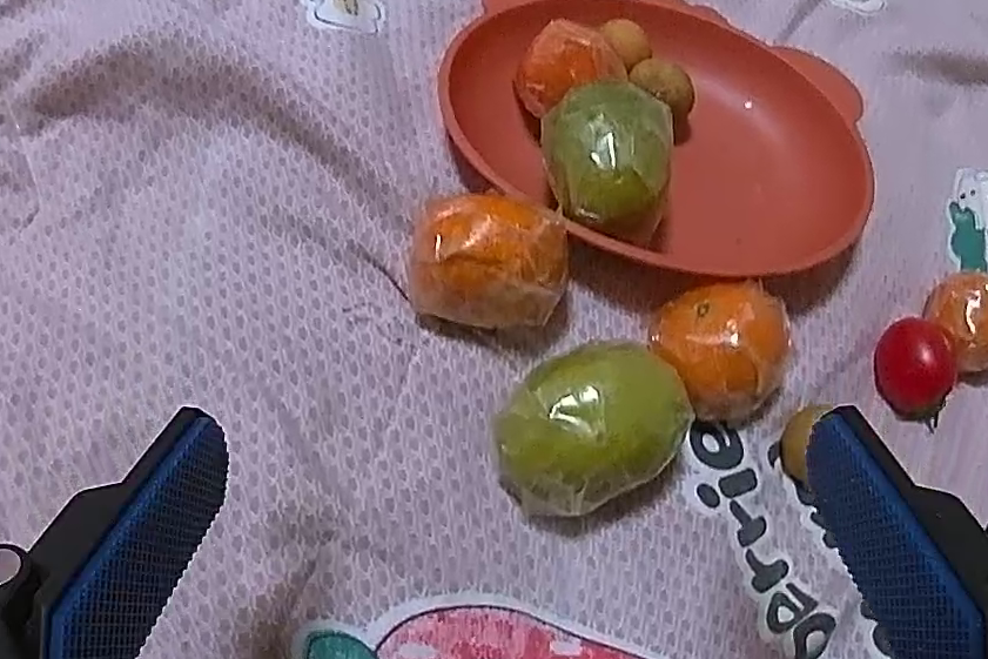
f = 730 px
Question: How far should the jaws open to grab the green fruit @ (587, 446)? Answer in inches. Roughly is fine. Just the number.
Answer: 2

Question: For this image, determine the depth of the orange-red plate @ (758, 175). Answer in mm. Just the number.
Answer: 263

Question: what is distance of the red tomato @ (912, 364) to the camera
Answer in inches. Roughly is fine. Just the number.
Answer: 8

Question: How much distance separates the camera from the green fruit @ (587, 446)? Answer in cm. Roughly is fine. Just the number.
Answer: 17

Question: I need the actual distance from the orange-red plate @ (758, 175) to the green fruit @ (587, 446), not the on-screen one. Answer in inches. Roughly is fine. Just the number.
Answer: 6

